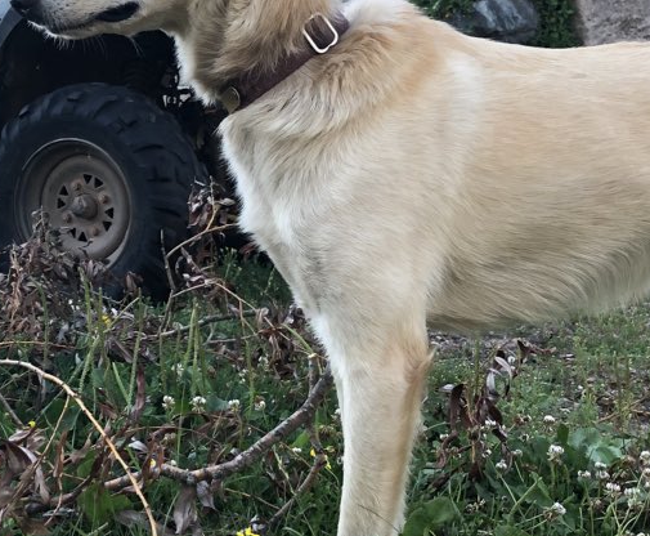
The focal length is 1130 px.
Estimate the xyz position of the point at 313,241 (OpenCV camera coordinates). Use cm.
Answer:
(-3, -6, 240)

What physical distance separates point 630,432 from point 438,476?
89 cm

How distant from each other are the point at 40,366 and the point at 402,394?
1.35 m

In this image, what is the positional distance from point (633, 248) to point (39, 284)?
1.86 meters

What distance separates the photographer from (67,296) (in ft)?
12.3

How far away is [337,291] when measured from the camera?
238 cm

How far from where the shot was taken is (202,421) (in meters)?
3.15

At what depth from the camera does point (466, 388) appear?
10.1 feet

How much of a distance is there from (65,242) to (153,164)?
1.55ft

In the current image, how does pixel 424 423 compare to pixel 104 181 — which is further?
pixel 104 181

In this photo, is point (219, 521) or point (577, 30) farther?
point (577, 30)

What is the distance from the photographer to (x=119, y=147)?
4448 mm

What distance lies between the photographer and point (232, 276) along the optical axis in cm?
484

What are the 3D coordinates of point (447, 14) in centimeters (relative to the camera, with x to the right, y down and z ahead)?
(105, -218, 986)

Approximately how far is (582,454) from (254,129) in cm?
128

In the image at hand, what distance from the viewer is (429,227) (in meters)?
2.45

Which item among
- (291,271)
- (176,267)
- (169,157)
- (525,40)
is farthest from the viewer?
(525,40)

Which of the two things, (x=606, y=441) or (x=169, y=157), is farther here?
(x=169, y=157)

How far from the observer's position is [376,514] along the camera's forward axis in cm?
235

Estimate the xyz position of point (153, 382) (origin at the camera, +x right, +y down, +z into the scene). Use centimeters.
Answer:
(-52, 34, 336)

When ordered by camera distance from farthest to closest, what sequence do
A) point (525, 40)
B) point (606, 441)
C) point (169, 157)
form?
point (525, 40) > point (169, 157) > point (606, 441)

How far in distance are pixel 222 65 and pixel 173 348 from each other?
126 centimetres

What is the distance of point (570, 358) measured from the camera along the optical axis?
4.52 metres
